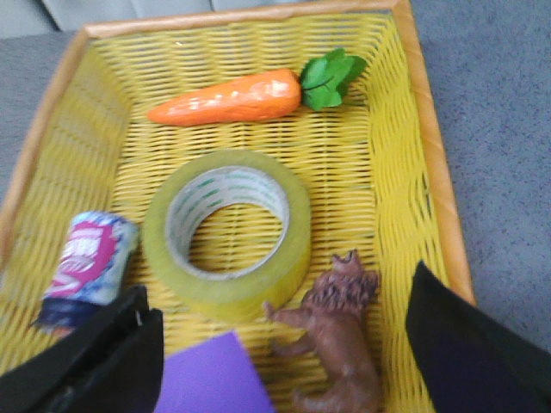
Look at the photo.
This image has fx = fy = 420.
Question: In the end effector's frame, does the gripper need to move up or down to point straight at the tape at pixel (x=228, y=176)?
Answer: In the gripper frame, the vertical direction toward the tape at pixel (x=228, y=176) is down.

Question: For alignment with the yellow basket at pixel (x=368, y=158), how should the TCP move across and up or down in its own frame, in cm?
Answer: The sideways and vertical offset from the gripper's axis to the yellow basket at pixel (x=368, y=158) is 7.2 centimetres right and 2.1 centimetres down.

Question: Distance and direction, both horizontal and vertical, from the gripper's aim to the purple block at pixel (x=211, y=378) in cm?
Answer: 3.4 centimetres left and 8.6 centimetres down.

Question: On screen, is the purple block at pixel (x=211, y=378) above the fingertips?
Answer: No.

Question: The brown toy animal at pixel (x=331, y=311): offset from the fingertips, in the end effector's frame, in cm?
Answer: You'd move 3.1 centimetres right, 8.3 centimetres down and 11.6 centimetres forward.

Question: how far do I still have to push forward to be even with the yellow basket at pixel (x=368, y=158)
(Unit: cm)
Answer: Roughly 23.5 centimetres.

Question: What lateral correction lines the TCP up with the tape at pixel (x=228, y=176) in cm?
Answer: 3.6 centimetres left, approximately.

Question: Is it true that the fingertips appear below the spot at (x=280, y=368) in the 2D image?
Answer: No.

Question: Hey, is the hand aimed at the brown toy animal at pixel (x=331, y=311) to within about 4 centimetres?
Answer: no

